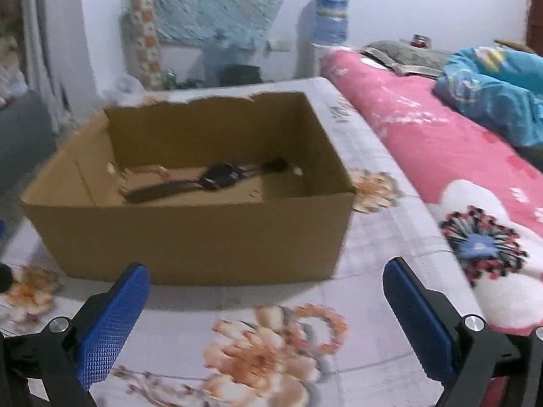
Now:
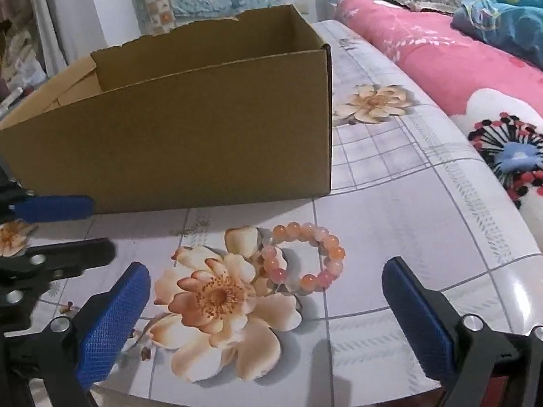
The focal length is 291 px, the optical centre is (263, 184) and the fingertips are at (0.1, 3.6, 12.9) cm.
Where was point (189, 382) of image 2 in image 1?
out of view
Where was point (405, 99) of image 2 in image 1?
[392, 189]
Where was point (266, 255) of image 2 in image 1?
[292, 329]
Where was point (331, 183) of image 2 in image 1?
[334, 270]
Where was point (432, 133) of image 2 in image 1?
[412, 227]
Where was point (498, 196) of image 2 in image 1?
[459, 282]
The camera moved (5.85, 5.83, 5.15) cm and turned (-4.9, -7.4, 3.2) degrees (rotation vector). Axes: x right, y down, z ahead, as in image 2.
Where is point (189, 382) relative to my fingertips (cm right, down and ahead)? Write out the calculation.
Same point in image 1: out of view, so can't triangulate
Depth ~ 12.8 cm
Right of the camera ~ -4.1 cm
Down from the camera ~ 10.8 cm
Offset = (right, down, depth) - fingertips = (-4.1, 10.8, 12.8) - (0.1, 3.6, 12.9) = (-4.2, 7.2, -0.1) cm
If I closed now, would that point be between the fingertips? no
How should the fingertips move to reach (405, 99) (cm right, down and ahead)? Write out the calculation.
Same point in image 1: (392, 189)
Lens distortion: too large to triangulate
Depth ~ 27.8 cm
Right of the camera ~ 15.3 cm
Down from the camera ~ -9.1 cm
Offset = (right, down, depth) - fingertips = (15.3, -9.1, 27.8) - (0.1, 3.6, 12.9) = (15.2, -12.7, 14.9) cm
If I closed now, would that point be between the fingertips? no
